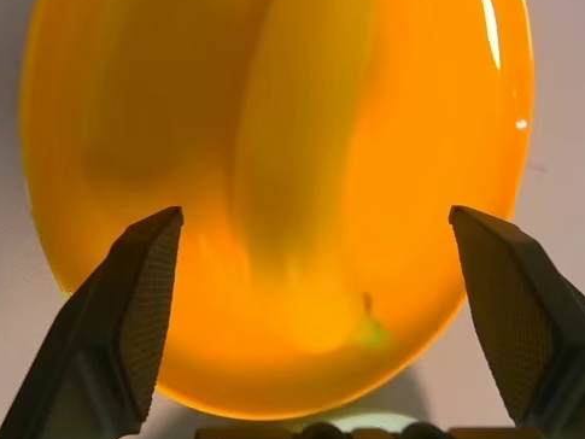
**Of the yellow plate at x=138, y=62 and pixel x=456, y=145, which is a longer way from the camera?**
Pixel x=456, y=145 sits farther back.

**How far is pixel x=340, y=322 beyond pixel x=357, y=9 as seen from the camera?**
I'd say 3.0 centimeters.

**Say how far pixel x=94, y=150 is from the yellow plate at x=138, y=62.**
Looks like 2.7 centimeters.

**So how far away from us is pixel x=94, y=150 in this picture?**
12.5 centimeters.

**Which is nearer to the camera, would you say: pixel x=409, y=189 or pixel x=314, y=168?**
Pixel x=314, y=168, by the look of it.

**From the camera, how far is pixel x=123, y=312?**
It's roughly 8.4 centimeters from the lens.

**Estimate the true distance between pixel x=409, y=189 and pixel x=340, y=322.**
It's about 6.2 centimeters.

